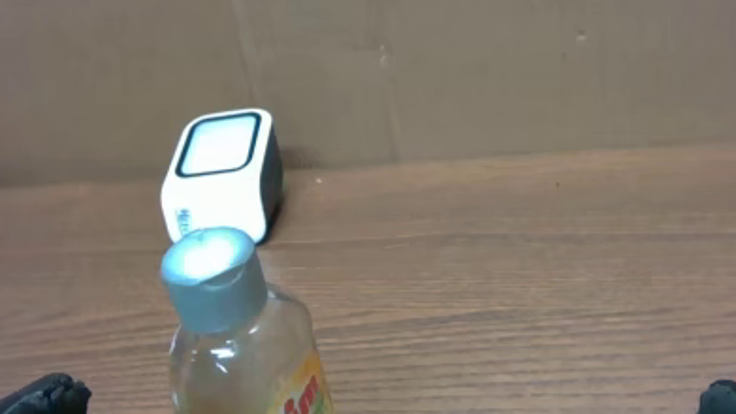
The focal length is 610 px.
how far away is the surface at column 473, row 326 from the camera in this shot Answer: Maybe 396 millimetres.
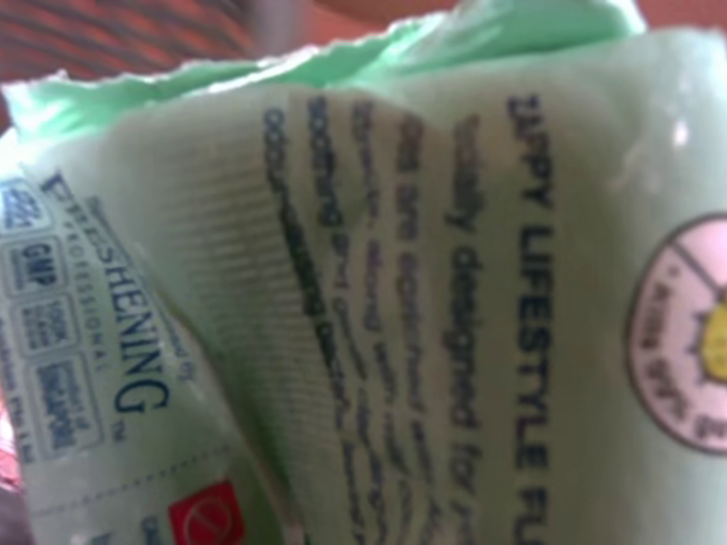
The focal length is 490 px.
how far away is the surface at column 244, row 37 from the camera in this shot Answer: Maybe 544 millimetres.
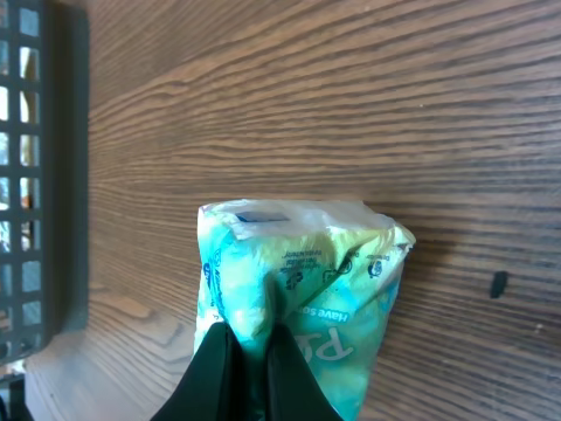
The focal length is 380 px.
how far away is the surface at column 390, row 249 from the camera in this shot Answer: Maybe 106 millimetres.
